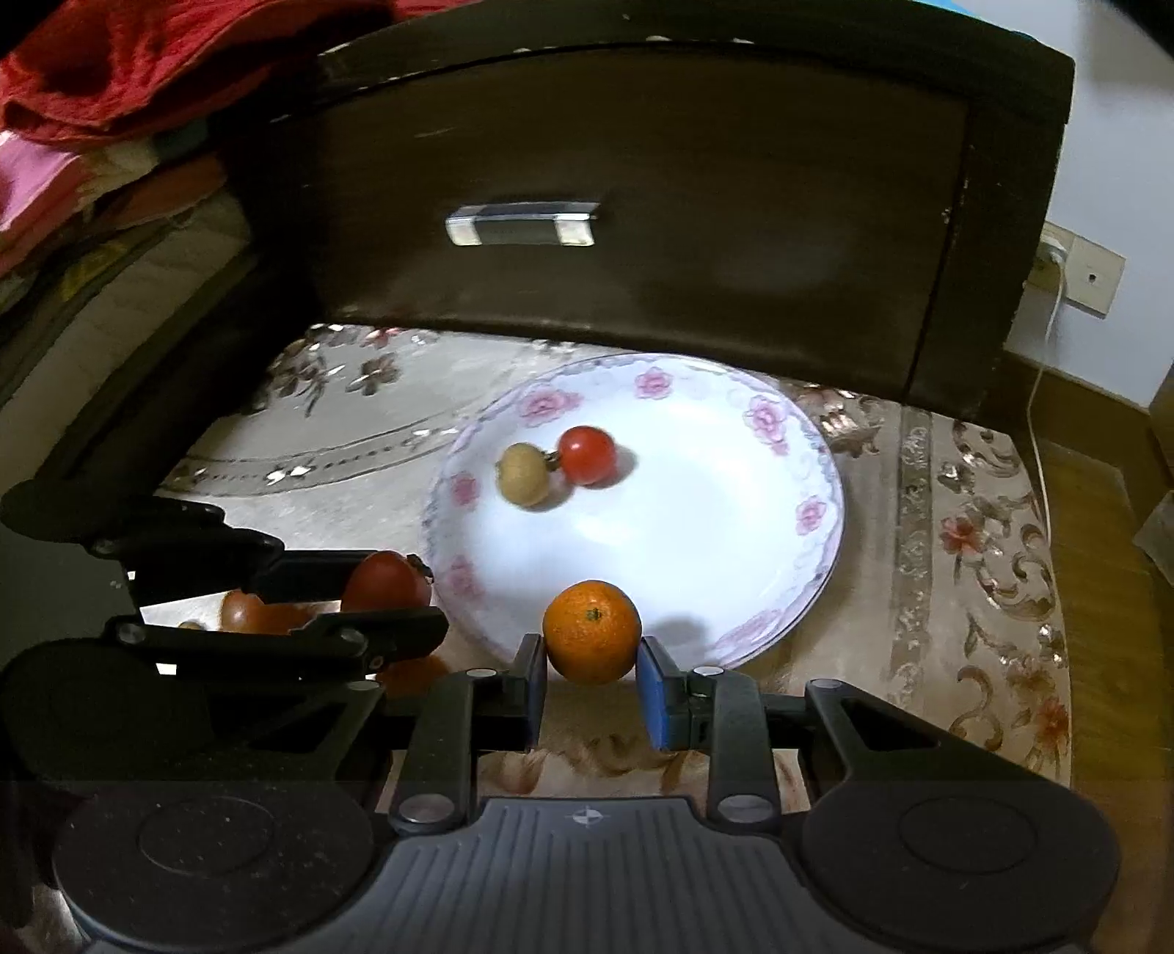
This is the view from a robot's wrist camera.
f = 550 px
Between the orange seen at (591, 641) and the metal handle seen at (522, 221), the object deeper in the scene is the metal handle.
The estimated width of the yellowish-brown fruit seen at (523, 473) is 26 millimeters.
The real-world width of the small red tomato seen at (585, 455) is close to 28 millimeters.
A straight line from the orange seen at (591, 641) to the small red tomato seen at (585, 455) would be 130 millimeters long.
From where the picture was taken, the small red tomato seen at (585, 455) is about 251 millimeters away.
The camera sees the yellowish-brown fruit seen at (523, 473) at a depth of 246 millimeters.
